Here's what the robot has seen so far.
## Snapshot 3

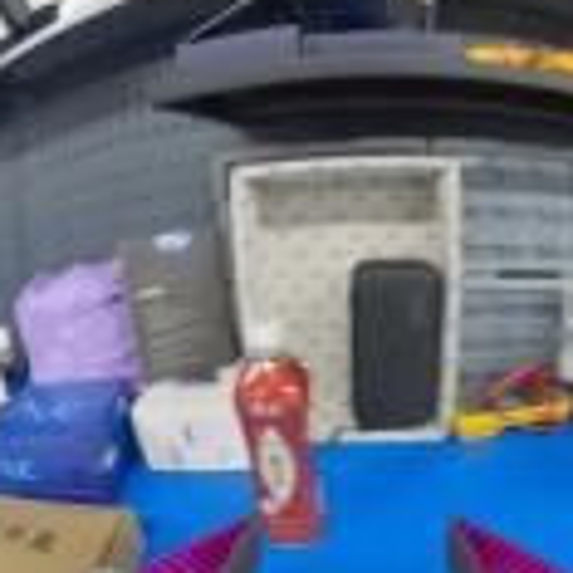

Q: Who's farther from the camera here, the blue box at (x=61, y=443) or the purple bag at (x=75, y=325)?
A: the purple bag
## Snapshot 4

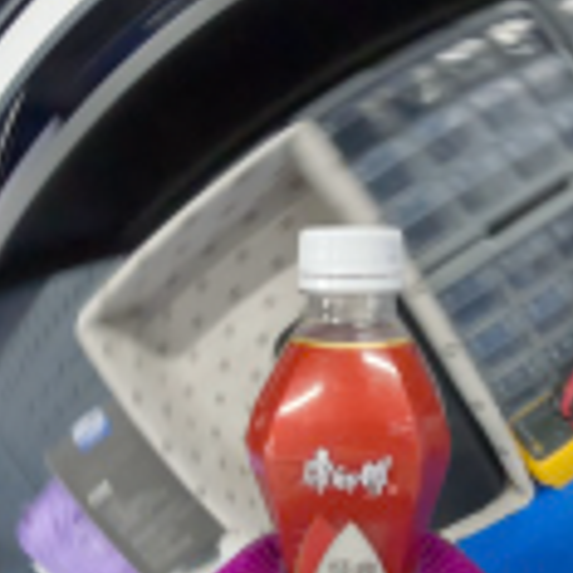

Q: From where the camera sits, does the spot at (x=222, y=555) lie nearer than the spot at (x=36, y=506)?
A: yes
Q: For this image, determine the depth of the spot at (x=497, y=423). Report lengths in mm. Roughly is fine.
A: 276 millimetres
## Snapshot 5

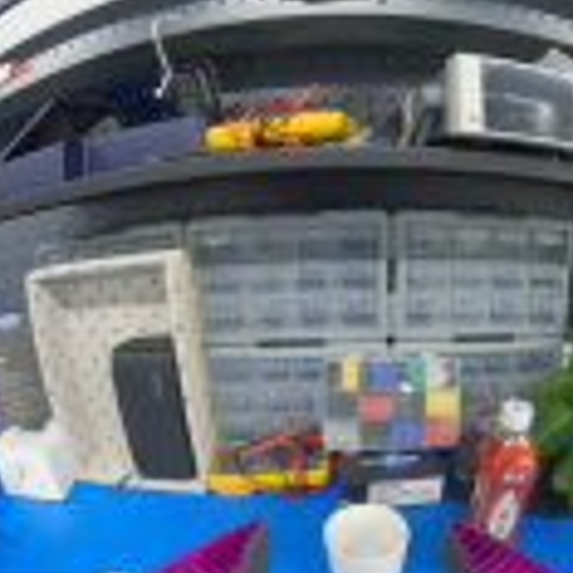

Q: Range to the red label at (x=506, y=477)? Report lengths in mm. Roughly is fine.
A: 318 millimetres
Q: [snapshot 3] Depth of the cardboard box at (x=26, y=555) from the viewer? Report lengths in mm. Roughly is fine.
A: 273 millimetres
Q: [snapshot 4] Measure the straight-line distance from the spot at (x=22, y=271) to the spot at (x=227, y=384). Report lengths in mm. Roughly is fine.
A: 246 millimetres
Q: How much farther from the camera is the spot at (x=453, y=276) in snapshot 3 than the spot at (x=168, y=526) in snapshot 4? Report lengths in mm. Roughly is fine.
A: 64 millimetres
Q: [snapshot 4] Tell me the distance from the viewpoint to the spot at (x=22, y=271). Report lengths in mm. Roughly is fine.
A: 375 millimetres
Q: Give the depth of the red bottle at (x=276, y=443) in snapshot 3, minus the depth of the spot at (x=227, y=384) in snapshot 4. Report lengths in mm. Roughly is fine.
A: -73 millimetres
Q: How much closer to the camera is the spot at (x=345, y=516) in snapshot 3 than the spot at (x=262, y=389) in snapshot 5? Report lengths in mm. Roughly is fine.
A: 245 millimetres
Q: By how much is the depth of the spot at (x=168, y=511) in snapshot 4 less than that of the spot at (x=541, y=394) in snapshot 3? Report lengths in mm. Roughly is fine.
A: 97 millimetres
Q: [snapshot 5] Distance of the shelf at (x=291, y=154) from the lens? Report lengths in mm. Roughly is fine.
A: 424 millimetres
